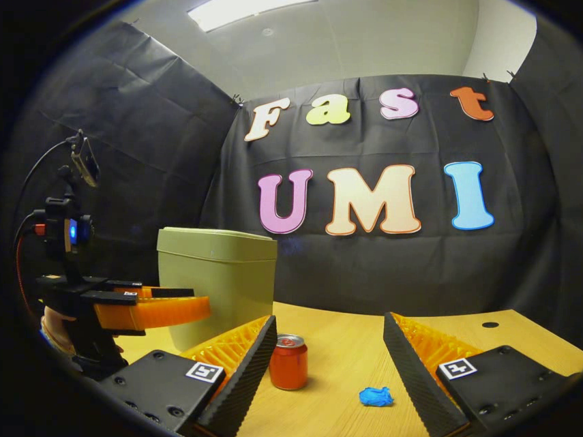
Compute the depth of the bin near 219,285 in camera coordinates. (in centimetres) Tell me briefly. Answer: The bin near 219,285 is at a depth of 31.1 centimetres.
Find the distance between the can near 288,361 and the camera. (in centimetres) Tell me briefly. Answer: The can near 288,361 sits 25.9 centimetres from the camera.
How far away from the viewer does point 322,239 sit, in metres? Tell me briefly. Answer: Point 322,239 lies at roughly 0.835 metres from the camera.
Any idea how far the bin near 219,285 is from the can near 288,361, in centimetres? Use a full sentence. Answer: The segment joining the bin near 219,285 and the can near 288,361 has a length of 16.9 centimetres.
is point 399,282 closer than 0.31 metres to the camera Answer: No
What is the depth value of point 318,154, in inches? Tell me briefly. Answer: Point 318,154 lies at roughly 38.1 inches from the camera.
